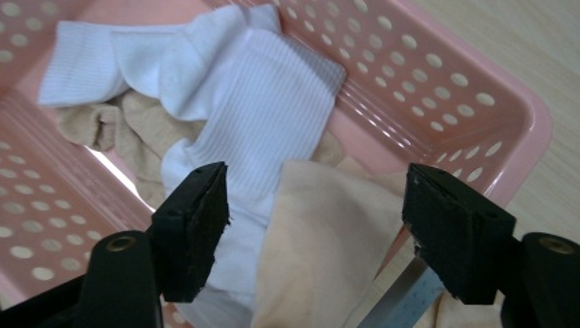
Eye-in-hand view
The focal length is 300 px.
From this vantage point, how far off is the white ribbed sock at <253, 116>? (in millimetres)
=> Approximately 188 mm.
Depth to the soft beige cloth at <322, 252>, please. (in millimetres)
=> Roughly 172 mm.
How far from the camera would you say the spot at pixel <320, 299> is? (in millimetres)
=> Close to 171 mm.
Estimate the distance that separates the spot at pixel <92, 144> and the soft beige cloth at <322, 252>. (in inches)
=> Roughly 6.7 in in a straight line.
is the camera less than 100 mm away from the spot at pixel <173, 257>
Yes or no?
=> yes
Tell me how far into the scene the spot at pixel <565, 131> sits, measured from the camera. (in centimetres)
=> 20.4 cm, roughly.
